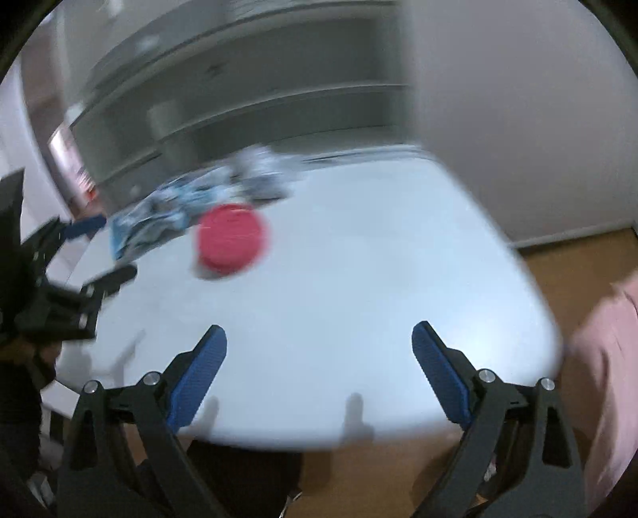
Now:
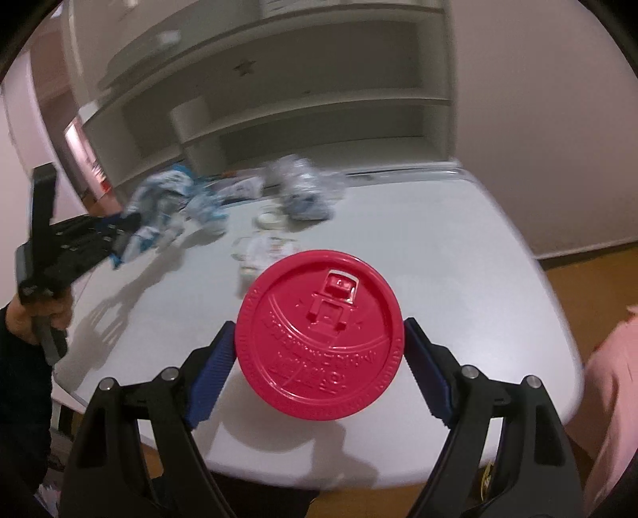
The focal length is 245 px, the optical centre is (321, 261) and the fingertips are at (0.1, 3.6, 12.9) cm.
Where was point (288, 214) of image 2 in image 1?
[250, 195]
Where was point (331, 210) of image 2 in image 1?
[289, 190]
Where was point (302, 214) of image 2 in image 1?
[258, 193]
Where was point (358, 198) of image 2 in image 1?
[317, 178]
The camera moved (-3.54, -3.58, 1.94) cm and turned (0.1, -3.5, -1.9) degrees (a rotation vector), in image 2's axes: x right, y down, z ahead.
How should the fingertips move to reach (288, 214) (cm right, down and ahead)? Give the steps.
Same point in image 1: (250, 195)
Lens distortion: too large to triangulate
Depth ≈ 33.5 cm
Right of the camera ≈ -4.6 cm
Down from the camera ≈ -6.6 cm
Offset = (right, down, depth) - fingertips = (-4.6, -6.6, 33.5) - (0.1, 3.6, 12.9) = (-4.7, -10.2, 20.6) cm
Between the fingers? no
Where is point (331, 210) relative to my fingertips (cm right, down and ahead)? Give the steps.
Same point in image 1: (289, 190)
Lens distortion: too large to triangulate
Depth ≈ 32.1 cm
Right of the camera = (x - centre x) * depth / focal length = (331 - 321) * 32.1 / 245 = 1.3 cm
Down from the camera = (y - centre y) * depth / focal length = (210 - 261) * 32.1 / 245 = -6.7 cm
Offset = (right, down, depth) - fingertips = (1.3, -6.7, 32.1) - (0.1, 3.6, 12.9) = (1.2, -10.3, 19.2) cm
Between the fingers? no
